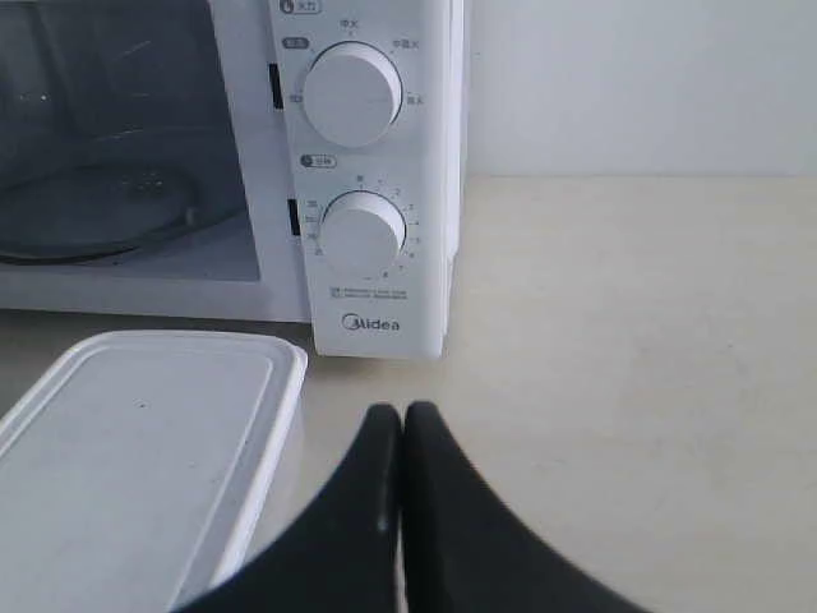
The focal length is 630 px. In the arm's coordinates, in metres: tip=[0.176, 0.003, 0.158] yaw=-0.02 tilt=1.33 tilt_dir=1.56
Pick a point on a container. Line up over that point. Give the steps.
Container: pixel (135, 447)
Going straight down, the gripper lands: below the image
Gap right in the image ≈ -0.128 m
Gap up in the image ≈ 0.117 m
Image right, in the arm's axes = (cos(yaw), sin(yaw)) = (cos(-0.02), sin(-0.02)) = (1.000, -0.020)
Image up, in the arm's axes = (-sin(yaw), cos(yaw)) = (0.020, 1.000)
Move = gap right · image right + gap up · image up = -0.128 · (1.000, -0.020) + 0.117 · (0.020, 1.000) = (-0.126, 0.120) m
New position = tip + move = (0.176, 0.003) + (-0.126, 0.120) = (0.050, 0.123) m
Length of the move = √((-0.126)² + 0.120²) = 0.174 m
Lined up to begin with (within 0.02 m)? 0.174 ≥ 0.02, so no
